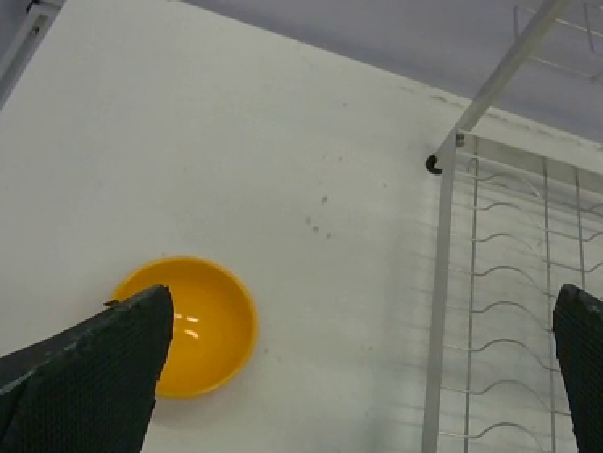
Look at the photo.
The photo places the point at (528, 224) at a depth of 62.3 centimeters.
The distance from the camera to the point at (311, 373) is 54.8 centimeters.
From the lens, the point at (237, 416) is about 51.8 centimeters away.
Taking depth into account, the point at (528, 224) and the point at (237, 416) are 33.9 centimeters apart.
The 3D distance between the point at (287, 270) and the point at (311, 373) comes to 9.9 centimeters.
From the point at (586, 150) to the point at (366, 329) it is 40.1 centimeters.
The camera sees the point at (79, 429) at a depth of 11.2 centimeters.
